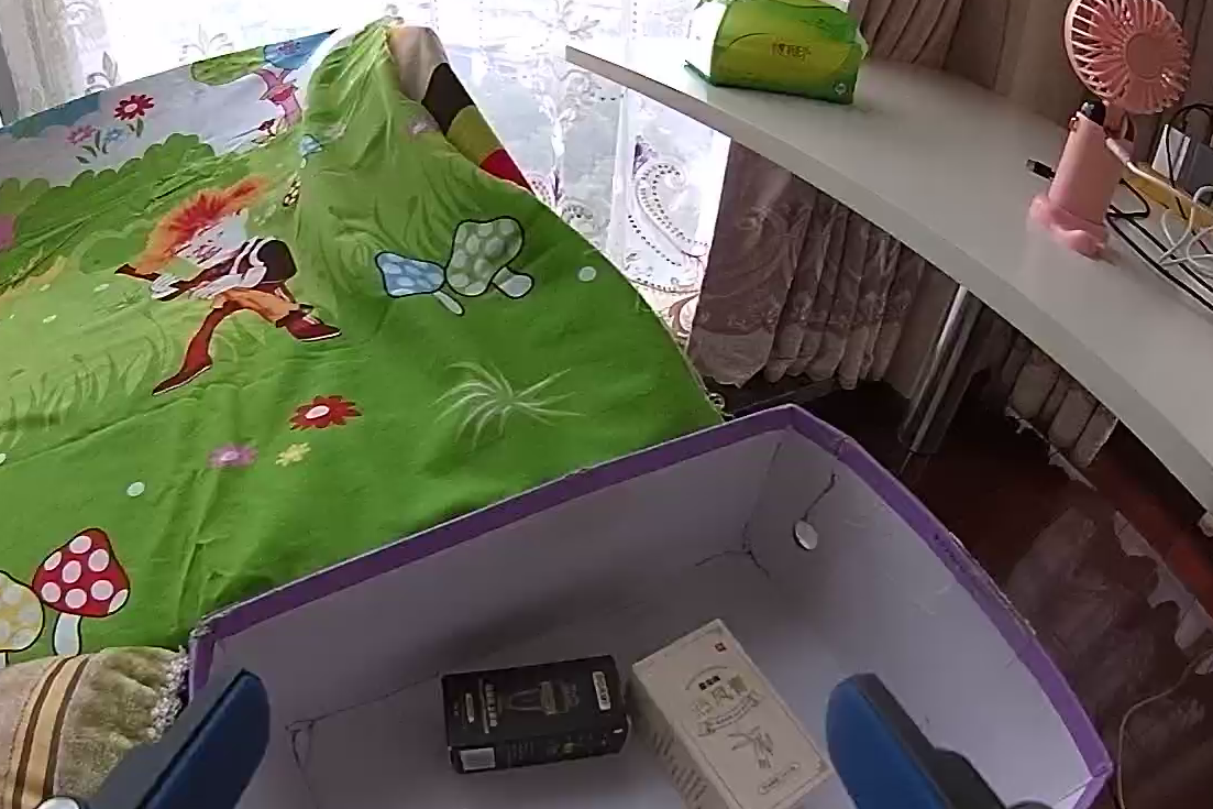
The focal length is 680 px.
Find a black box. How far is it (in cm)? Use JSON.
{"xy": [536, 711], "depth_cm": 29.1}
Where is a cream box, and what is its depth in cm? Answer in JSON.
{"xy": [728, 739], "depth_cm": 27.0}
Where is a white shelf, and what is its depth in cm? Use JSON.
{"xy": [981, 177], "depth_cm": 38.4}
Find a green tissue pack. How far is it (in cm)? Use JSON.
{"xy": [778, 45], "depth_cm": 43.5}
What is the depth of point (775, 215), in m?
0.888
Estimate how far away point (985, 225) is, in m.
0.318
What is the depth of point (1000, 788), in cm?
24.6
